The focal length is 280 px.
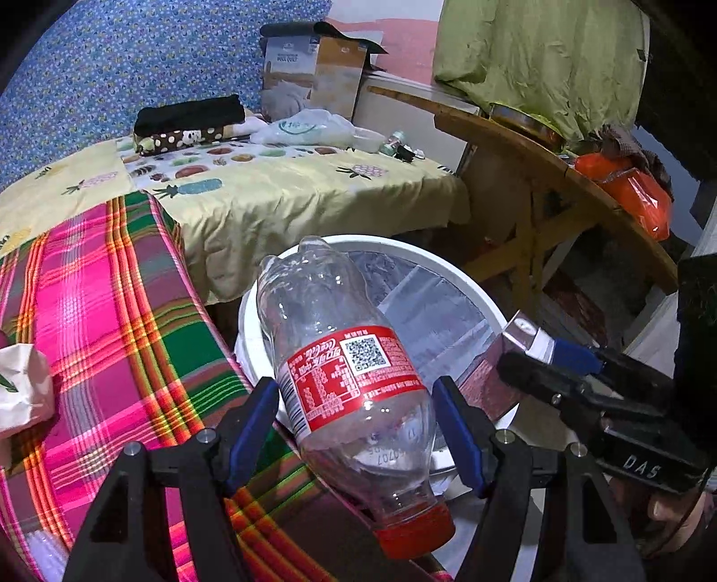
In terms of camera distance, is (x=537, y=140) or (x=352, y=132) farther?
(x=352, y=132)

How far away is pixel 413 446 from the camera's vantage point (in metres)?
0.087

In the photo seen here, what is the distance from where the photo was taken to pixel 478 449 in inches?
2.69

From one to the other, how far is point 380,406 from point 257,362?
10.1 centimetres

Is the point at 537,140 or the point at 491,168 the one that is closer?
the point at 537,140

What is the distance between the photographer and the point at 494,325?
10.04 inches

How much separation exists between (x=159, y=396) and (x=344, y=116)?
4.515ft

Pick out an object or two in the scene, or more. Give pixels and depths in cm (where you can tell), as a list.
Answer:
- pink plaid blanket (112, 305)
- yellow pineapple sheet (291, 197): 54.4 cm
- wooden table (529, 148): 28.0 cm
- plastic bag (309, 128): 83.1 cm
- empty clear Coca-Cola bottle (341, 358)
- white trash bin (475, 287): 28.2 cm

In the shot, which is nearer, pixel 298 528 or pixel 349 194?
pixel 298 528

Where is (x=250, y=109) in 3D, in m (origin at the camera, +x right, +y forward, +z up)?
(-0.536, 1.078, 1.032)

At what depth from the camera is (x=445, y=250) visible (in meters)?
1.170

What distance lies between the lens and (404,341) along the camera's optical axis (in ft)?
1.121

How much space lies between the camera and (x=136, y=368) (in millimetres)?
136

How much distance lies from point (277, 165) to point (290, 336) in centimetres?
70.5

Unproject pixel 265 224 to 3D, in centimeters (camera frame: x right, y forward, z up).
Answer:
(-18.0, 51.8, 16.8)

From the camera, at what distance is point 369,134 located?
1015mm

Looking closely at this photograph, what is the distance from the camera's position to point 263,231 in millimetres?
522

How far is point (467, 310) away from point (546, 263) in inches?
39.02
